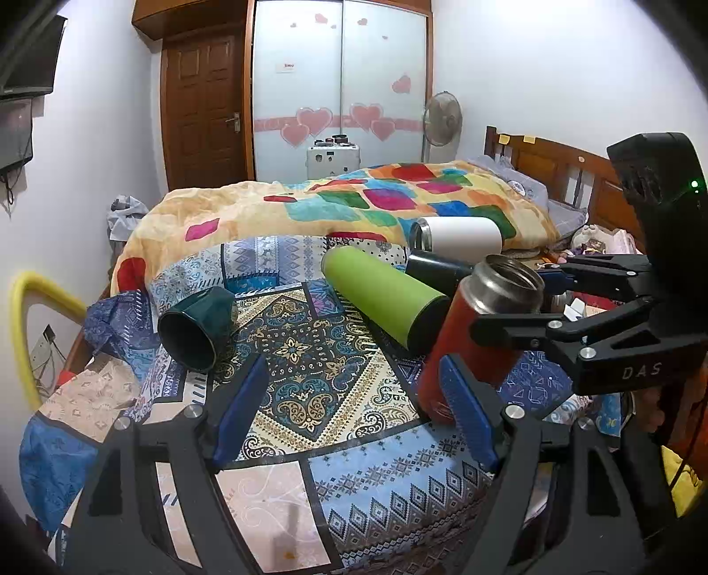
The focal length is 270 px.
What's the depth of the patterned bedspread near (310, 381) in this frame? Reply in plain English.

The camera's distance to the patterned bedspread near (310, 381) comes out to 9.3 inches.

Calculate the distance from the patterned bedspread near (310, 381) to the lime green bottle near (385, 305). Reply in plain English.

From the patterned bedspread near (310, 381) to the lime green bottle near (385, 305) it is 4.0 inches.

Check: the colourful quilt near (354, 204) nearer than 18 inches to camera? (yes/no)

No

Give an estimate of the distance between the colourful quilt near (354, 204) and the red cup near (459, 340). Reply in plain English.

Measured in 3D, the distance from the colourful quilt near (354, 204) to the red cup near (459, 340) is 26.0 inches.

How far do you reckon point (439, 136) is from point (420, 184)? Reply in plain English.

distance from point (439, 136) to point (420, 184) is roughly 38.6 inches

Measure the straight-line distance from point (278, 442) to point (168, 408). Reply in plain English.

The real-world distance between point (278, 442) and point (168, 408) is approximately 4.6 inches.

